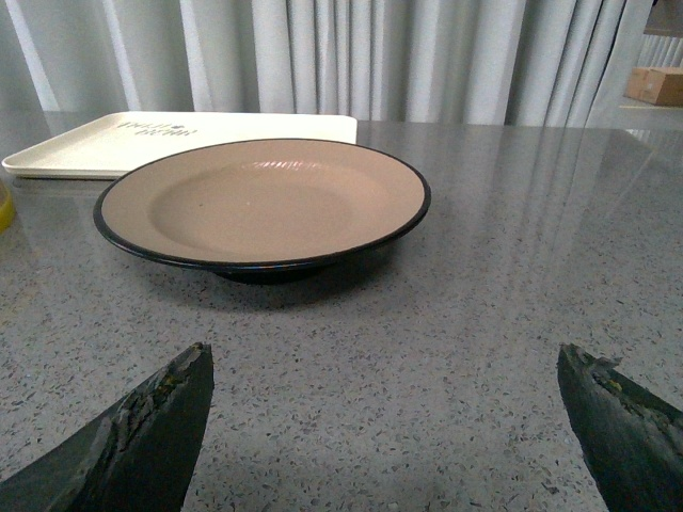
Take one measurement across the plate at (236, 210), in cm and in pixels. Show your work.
Physical size ≈ 21.0 cm
Edges: (95, 209), (427, 209)
Apparent size = 427 - 95 = 332 px
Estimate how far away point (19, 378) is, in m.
0.21
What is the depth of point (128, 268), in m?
0.30
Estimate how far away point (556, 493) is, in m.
0.16
